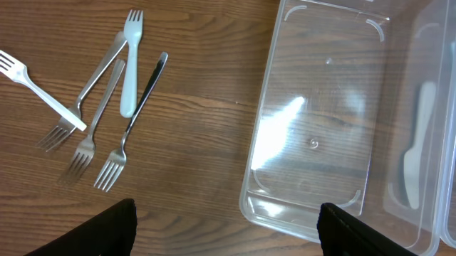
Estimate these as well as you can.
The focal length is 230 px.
(1) Starting at the white plastic utensil seen at [13, 67] and applying the offset to the metal fork seen at [115, 164] twice, on which side of the metal fork seen at [115, 164] do you land, left or right?
A. right
B. left
Solution: A. right
(2) If pixel rows were numbered from the bottom of the photo upward, which of the white plastic utensil seen at [13, 67] or the metal fork seen at [115, 164] would sit on a higher-numbered row?
A. the white plastic utensil
B. the metal fork
Solution: A. the white plastic utensil
(3) Which direction would be a mistaken instruction for sliding from the white plastic utensil seen at [13, 67] over to the metal fork seen at [115, 164] in this image, right or left?
A. left
B. right
Solution: A. left
